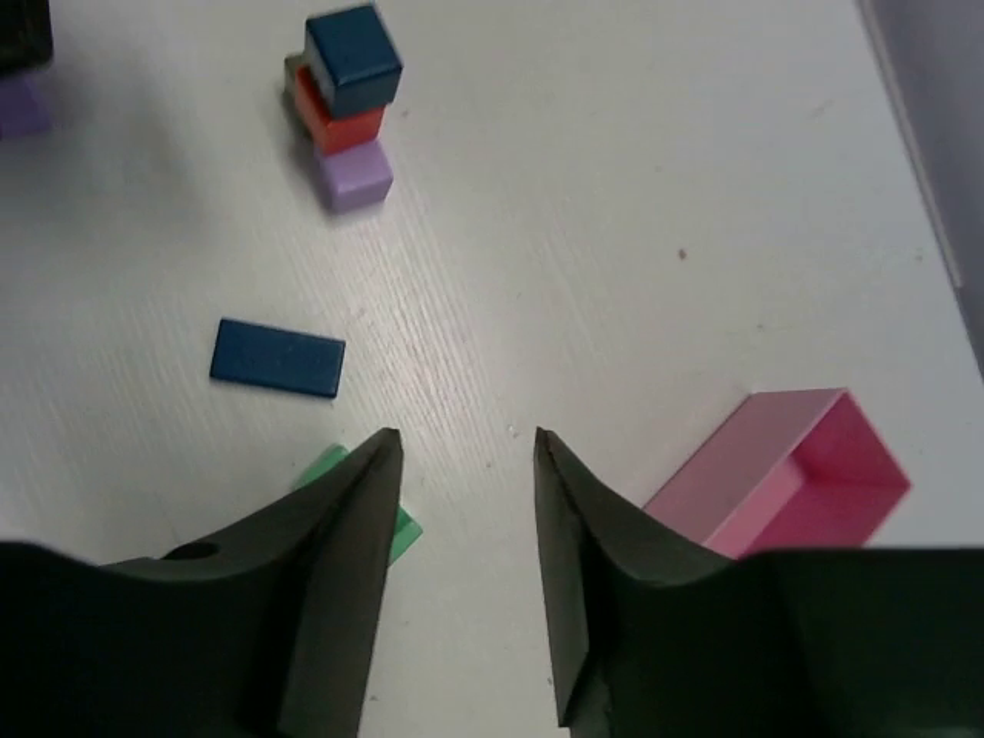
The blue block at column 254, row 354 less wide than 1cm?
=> no
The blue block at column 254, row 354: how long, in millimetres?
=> ~58mm
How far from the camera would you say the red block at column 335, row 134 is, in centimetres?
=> ~27.0cm
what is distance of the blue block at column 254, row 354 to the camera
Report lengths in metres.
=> ~0.289m
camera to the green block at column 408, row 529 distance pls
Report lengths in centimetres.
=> ~29.1cm
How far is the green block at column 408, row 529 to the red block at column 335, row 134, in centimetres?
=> ~18.7cm
